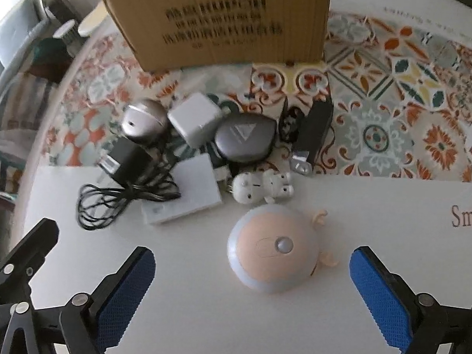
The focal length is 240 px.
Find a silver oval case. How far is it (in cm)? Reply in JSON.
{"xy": [143, 121], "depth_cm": 22.7}
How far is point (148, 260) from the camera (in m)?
0.104
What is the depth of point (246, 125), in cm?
21.1
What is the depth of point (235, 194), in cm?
19.9
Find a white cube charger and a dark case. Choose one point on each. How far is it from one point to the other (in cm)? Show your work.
White cube charger: pixel (195, 119), depth ≈ 21.6 cm
Dark case: pixel (246, 139), depth ≈ 20.7 cm
Offset in the image plane ≈ 5.3 cm
Depth offset = 21.6 - 20.7 = 0.9 cm
Total distance = √(offset in the image plane² + depth offset²) = √(5.3² + 0.9²) = 5.4 cm
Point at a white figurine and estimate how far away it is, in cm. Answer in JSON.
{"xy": [262, 185], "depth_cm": 19.8}
